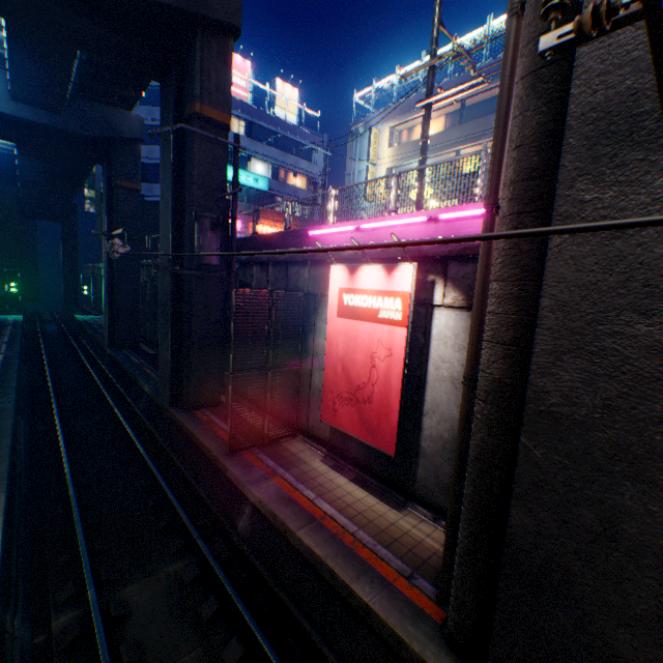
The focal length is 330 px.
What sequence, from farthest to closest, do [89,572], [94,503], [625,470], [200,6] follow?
[200,6], [94,503], [89,572], [625,470]

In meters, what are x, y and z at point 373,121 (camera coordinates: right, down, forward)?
(3.28, -16.38, 25.89)

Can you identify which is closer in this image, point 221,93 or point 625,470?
point 625,470

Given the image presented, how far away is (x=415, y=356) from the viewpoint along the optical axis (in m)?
7.87

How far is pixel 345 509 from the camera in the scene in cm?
771

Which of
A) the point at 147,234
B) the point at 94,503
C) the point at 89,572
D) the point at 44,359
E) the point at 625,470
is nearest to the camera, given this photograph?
the point at 625,470

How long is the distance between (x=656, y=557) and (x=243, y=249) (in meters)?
14.6

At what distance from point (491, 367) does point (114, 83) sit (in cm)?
2456

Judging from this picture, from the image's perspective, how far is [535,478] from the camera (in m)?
3.61

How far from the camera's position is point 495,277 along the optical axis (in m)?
4.28

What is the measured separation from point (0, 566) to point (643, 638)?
9030 mm

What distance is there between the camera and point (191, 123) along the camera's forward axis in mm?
11766

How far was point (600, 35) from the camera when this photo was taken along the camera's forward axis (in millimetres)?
1832

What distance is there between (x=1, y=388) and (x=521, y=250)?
755 inches

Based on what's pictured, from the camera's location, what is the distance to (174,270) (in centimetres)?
1045

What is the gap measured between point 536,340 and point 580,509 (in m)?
1.72

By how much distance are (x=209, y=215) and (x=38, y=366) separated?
19.8 meters

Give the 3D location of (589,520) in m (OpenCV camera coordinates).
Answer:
(2.54, 1.86, 3.26)

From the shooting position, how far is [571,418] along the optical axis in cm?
335

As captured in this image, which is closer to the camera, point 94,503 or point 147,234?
point 94,503

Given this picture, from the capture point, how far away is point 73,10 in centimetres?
979

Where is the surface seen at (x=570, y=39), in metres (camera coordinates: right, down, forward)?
(1.35, -1.65, 1.88)

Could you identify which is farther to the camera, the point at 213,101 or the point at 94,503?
the point at 213,101
